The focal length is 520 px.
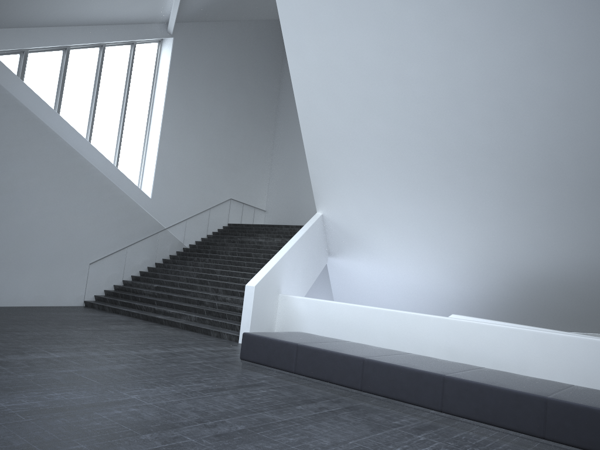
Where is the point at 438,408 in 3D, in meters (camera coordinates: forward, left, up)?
(6.25, -1.67, -2.20)

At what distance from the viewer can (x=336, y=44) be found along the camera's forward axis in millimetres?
11523

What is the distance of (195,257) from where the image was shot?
18167mm

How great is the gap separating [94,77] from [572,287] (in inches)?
576

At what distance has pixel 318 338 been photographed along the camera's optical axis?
8664mm

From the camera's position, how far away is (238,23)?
22.6 metres

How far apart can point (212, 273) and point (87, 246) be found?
12.6 feet

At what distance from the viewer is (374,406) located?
6739 mm

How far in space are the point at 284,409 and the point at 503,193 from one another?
7511 millimetres

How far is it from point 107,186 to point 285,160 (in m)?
11.0

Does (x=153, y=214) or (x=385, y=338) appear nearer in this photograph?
(x=385, y=338)

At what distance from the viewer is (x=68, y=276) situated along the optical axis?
14987mm

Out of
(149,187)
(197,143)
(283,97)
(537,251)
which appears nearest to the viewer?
(537,251)

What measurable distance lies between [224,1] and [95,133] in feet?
23.5

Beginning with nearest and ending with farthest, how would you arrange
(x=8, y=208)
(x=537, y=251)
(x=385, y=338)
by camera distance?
1. (x=385, y=338)
2. (x=537, y=251)
3. (x=8, y=208)

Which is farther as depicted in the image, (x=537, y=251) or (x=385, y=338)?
(x=537, y=251)

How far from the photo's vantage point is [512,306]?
13778 millimetres

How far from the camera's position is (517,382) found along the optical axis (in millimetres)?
6359

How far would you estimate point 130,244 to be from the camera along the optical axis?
17.2 m

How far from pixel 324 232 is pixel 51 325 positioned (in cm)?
920

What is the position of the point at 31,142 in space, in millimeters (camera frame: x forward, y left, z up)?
(13600, 7031, 2155)

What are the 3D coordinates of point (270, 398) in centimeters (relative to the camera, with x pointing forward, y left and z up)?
(655, 37, -218)

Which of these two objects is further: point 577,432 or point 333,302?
point 333,302
